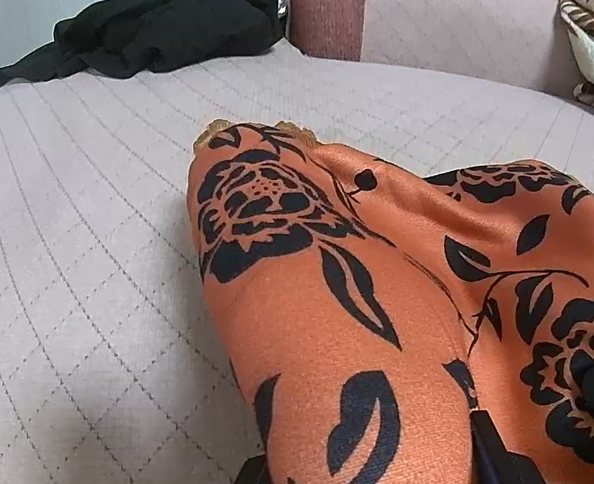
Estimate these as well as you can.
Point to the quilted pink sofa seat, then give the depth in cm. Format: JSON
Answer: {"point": [46, 286], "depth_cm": 21.6}
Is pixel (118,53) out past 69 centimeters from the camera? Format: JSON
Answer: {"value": false}
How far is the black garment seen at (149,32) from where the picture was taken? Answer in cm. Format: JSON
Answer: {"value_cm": 40.4}
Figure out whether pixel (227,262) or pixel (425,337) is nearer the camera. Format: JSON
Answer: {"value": "pixel (425,337)"}
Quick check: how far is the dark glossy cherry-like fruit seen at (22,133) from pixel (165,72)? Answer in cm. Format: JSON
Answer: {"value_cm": null}
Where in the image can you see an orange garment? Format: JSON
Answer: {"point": [385, 338]}
